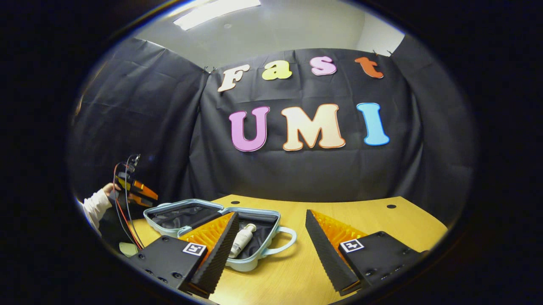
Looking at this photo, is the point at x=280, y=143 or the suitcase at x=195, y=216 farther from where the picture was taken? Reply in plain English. Of the two, the point at x=280, y=143 and the suitcase at x=195, y=216, the farther is the point at x=280, y=143.
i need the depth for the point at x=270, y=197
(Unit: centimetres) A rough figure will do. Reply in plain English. The camera sees the point at x=270, y=197 at a depth of 82 cm.
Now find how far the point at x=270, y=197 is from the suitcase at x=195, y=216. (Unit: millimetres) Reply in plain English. The point at x=270, y=197 lies at a distance from the suitcase at x=195, y=216 of about 495 mm.
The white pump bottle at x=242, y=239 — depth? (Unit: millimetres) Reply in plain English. The white pump bottle at x=242, y=239 appears at a camera distance of 300 mm.
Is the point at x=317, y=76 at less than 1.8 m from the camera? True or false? True
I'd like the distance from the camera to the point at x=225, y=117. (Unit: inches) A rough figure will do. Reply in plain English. The distance between the lens and the point at x=225, y=117 is 39 in.
